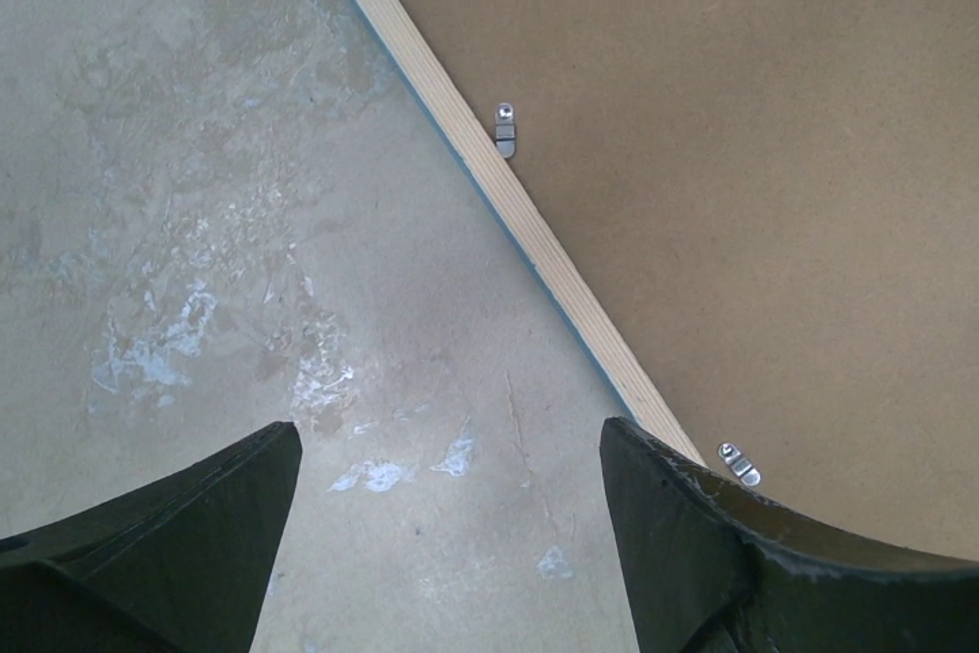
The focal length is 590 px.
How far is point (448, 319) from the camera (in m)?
0.266
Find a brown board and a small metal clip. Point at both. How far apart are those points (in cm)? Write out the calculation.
Brown board: at (782, 159), depth ≈ 24.6 cm
Small metal clip: at (733, 459), depth ≈ 26.3 cm
Gap in the image plane ≈ 13.1 cm
Depth gap = 26.3 - 24.6 = 1.7 cm
Straight-line distance = √(gap in the image plane² + depth gap²) = √(13.1² + 1.7²) = 13.2 cm
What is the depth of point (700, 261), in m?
0.257
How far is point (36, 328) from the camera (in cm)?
26.3
